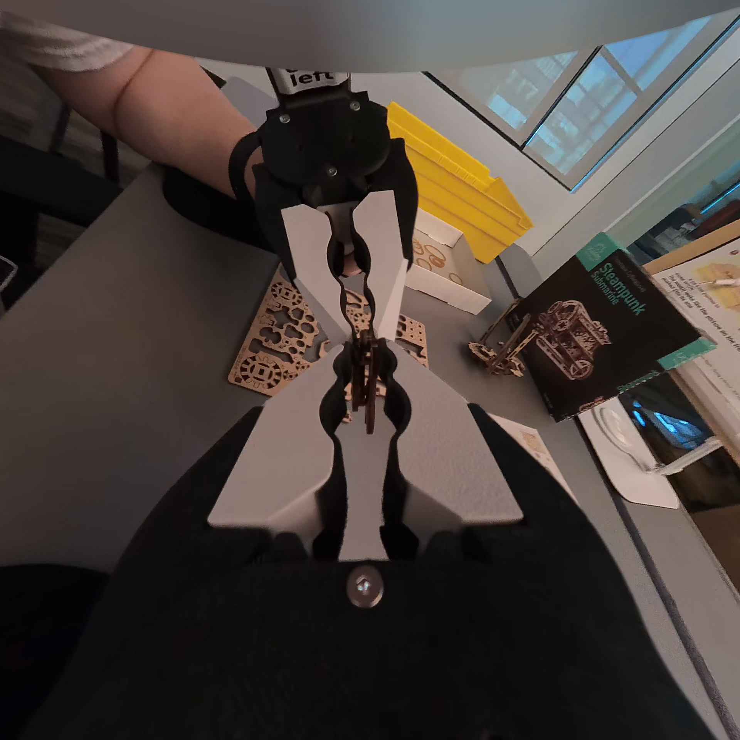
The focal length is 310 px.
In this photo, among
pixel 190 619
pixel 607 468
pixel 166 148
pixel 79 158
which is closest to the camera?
pixel 190 619

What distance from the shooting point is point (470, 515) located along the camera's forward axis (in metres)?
0.065

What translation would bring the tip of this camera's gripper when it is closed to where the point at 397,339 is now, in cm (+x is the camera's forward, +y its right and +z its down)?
(19.7, 3.3, -2.1)

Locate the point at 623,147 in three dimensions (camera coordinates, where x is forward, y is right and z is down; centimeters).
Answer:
(262.4, 214.2, -187.8)

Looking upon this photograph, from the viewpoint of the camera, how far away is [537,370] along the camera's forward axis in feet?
1.482

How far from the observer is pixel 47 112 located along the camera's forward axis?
105.5 cm

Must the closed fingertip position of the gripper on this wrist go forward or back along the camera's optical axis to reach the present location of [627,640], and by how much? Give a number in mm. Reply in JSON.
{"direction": "back", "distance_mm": 106}

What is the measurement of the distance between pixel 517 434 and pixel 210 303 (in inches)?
13.41

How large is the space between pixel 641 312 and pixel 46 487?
1.695 feet

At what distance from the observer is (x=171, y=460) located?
0.181 metres

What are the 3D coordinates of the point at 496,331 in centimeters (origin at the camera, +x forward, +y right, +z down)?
(48.5, 19.8, -6.1)

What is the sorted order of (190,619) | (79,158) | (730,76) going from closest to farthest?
(190,619), (79,158), (730,76)

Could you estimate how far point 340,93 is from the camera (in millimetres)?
176

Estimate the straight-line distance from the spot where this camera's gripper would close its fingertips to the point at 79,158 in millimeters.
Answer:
1691

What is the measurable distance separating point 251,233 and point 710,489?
316.5 cm

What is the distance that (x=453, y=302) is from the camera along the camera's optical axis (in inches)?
17.87

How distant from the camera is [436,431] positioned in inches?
3.35

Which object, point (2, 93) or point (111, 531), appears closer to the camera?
point (111, 531)

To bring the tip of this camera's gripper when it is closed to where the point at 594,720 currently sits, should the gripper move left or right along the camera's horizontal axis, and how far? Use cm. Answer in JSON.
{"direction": "right", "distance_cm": 2.9}

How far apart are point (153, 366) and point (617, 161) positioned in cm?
385.5

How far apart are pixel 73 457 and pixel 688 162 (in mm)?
3772

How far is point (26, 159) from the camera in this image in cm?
36.4

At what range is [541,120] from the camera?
2.515 metres

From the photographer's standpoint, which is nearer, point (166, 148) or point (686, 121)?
point (166, 148)

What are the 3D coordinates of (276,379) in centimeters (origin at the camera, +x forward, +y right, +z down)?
(24.3, -7.3, 0.7)

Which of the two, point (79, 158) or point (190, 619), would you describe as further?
point (79, 158)

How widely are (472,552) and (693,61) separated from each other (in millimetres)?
3978
